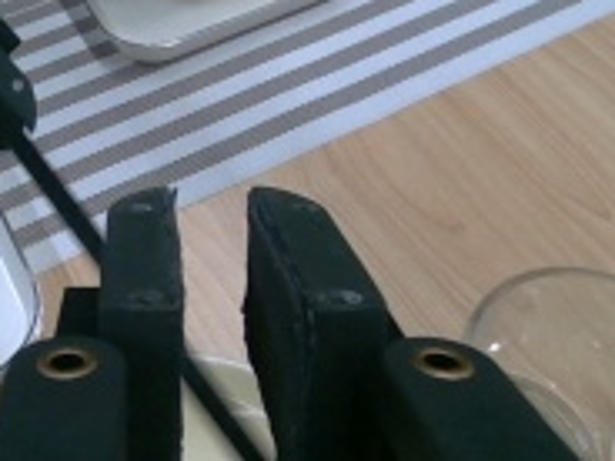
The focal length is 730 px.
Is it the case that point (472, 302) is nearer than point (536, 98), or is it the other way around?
point (472, 302)

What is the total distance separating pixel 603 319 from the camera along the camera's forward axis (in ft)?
0.816

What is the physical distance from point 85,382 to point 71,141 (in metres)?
0.299

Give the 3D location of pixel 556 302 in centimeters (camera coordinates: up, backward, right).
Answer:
(-2.2, -24.5, 7.4)

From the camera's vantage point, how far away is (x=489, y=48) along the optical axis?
1.328ft

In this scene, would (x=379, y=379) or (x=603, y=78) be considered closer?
(x=379, y=379)

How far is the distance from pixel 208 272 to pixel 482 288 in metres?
0.115

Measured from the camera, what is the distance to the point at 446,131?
0.371m

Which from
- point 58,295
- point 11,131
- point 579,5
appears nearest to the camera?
point 11,131

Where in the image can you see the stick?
[65, 205]

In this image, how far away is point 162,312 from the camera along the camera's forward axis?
7.4 cm

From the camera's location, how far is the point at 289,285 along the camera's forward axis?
83 millimetres

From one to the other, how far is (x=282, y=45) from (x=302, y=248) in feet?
1.047

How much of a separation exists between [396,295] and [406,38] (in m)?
0.154

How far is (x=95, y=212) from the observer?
0.322m

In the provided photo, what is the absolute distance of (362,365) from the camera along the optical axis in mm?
78

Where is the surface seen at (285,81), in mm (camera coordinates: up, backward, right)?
(77, -378, -12)

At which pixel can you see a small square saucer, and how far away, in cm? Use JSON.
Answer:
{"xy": [195, 18], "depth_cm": 39.2}

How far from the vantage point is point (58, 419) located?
59mm
